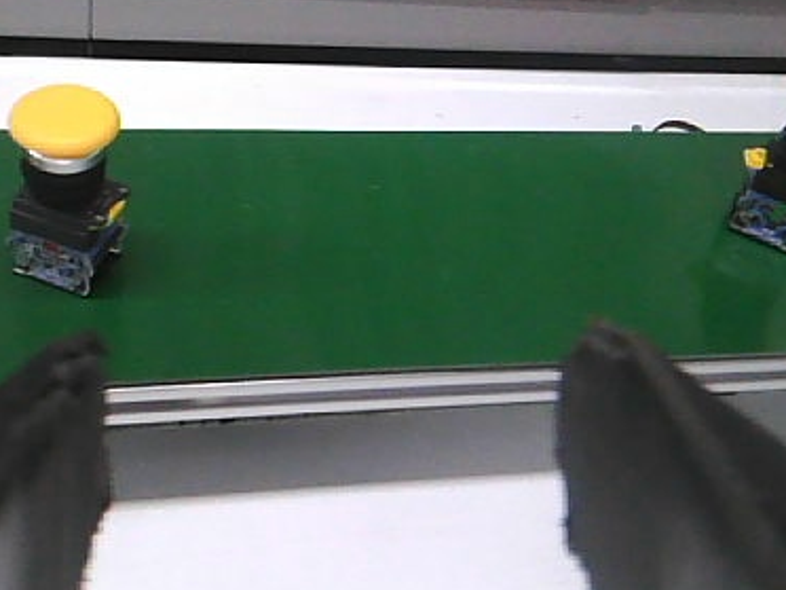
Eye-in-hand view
Question: Is the width of the yellow button located at (64, 123) above 20 mm?
A: No
B: Yes
Answer: B

Question: What's the distance to the yellow button located at (64, 123) from the camera position?
A: 227 mm
B: 373 mm
Answer: B

